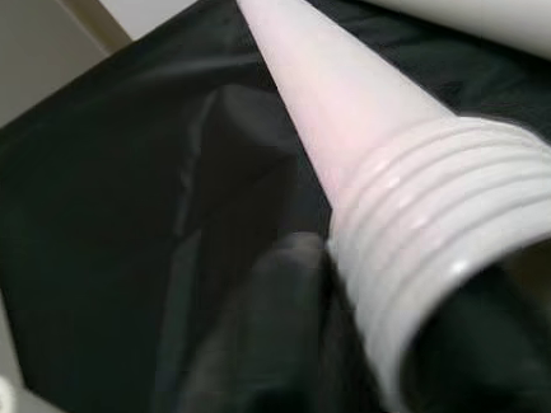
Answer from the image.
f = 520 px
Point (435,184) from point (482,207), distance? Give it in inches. 0.3
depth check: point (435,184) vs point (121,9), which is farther point (121,9)
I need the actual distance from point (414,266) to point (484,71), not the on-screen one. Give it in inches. 5.9
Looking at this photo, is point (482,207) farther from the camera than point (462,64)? No.
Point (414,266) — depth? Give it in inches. 2.5
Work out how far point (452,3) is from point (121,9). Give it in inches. 29.6
